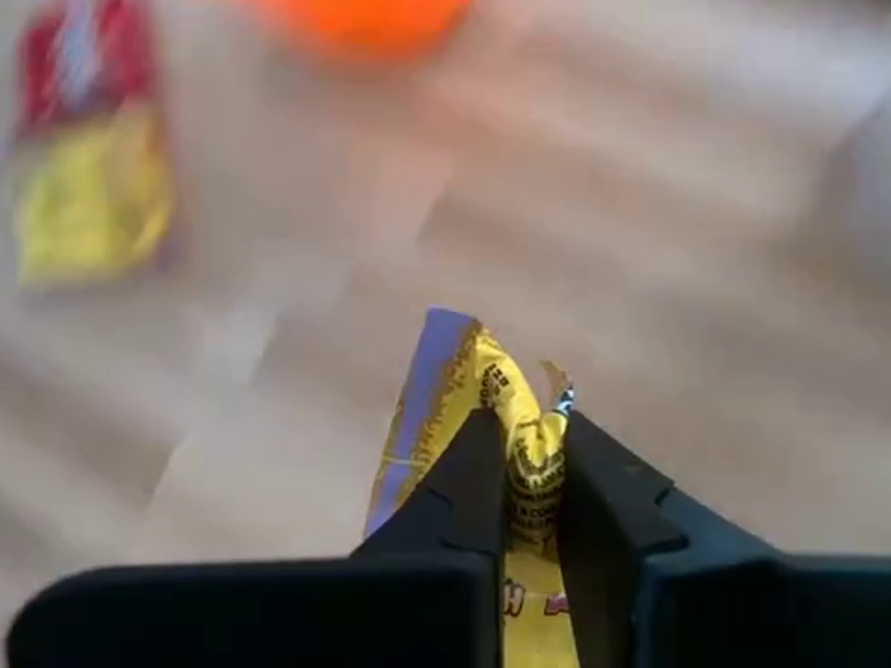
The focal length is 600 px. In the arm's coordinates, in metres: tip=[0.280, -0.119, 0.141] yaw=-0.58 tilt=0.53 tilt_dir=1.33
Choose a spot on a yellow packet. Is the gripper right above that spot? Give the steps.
Yellow packet: at (91, 216)
Where the gripper would land: (574, 426)
Gap right in the picture ~ -0.234 m
Gap up in the picture ~ 0.103 m
Picture right, in the arm's axes = (cos(yaw), sin(yaw)) = (cos(-0.58), sin(-0.58)) = (0.836, -0.548)
Picture up, in the arm's axes = (-sin(yaw), cos(yaw)) = (0.548, 0.836)
Move = gap right * picture right + gap up * picture up = -0.234 * (0.836, -0.548) + 0.103 * (0.548, 0.836) = (-0.139, 0.214) m
Target = tip + move = (0.280, -0.119) + (-0.139, 0.214) = (0.141, 0.095) m
Length of the move = sqrt((-0.139)**2 + 0.214**2) = 0.255 m
Lined up (within 0.02 m)? 0.255 >= 0.02, so no
